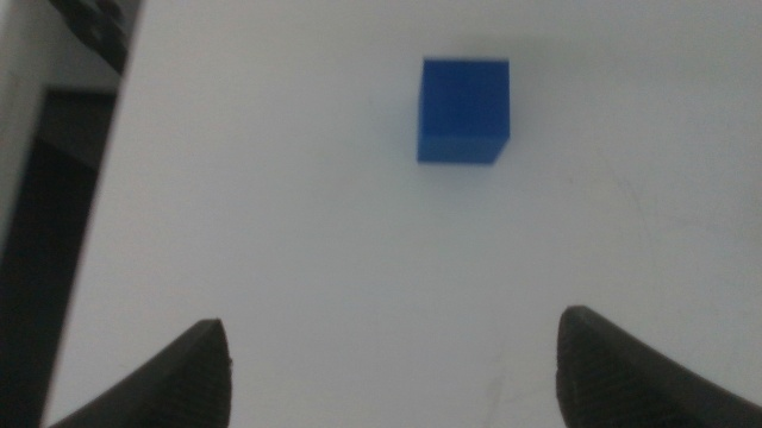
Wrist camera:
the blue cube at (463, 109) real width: 49 millimeters.
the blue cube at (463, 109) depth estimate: 300 millimeters.
